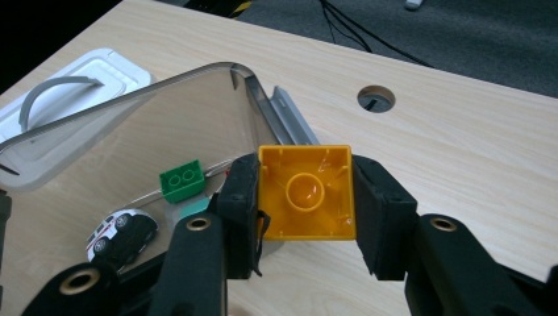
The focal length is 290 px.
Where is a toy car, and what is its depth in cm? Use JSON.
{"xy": [119, 240], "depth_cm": 27.6}
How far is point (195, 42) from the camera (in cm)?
48.7
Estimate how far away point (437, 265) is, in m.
0.058
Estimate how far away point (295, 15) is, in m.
1.511
